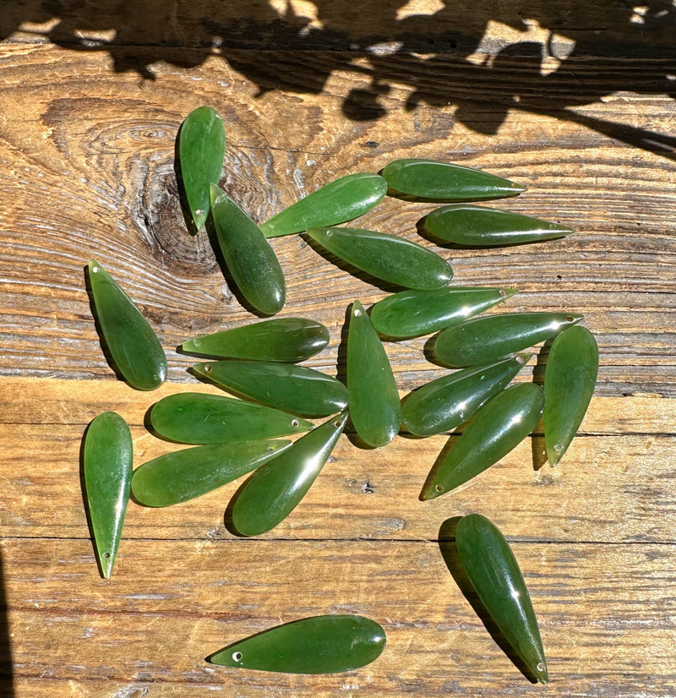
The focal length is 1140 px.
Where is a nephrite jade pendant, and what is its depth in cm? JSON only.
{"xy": [309, 646], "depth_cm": 27.2}
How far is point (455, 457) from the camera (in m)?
0.28
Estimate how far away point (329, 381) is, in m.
0.28
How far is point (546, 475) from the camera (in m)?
0.29
